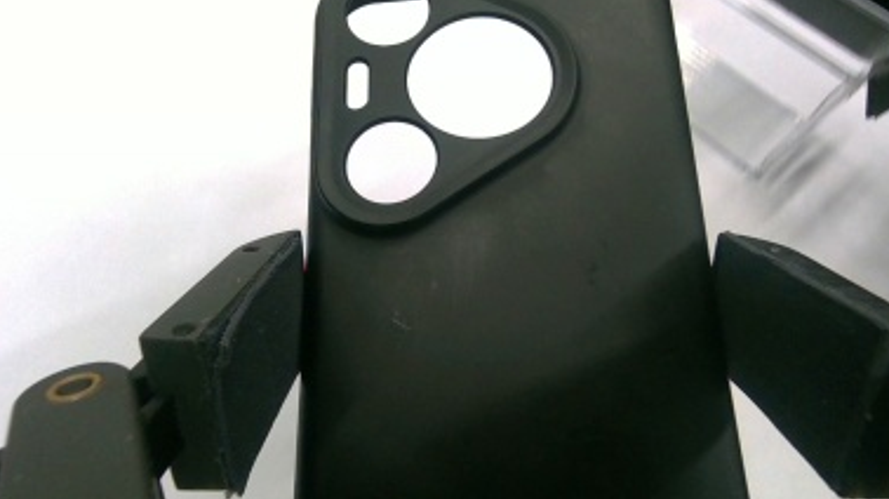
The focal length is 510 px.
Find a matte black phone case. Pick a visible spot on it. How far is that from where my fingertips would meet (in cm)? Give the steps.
Where the fingertips would meet: at (499, 263), depth ≈ 11.2 cm
Matte black phone case: at (518, 398), depth ≈ 8.9 cm
Forward = object depth − fingertip depth = 8.9 − 11.2 = -2.3 cm
Right of the fingertips ≈ 0.1 cm
Down from the fingertips ≈ 2.3 cm
Straight-line distance = √(forward² + right² + down²) = √((-2.3)² + 0.1² + 2.3²) = 3.3 cm
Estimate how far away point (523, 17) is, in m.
0.109
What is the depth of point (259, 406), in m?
0.078
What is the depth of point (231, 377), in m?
0.069
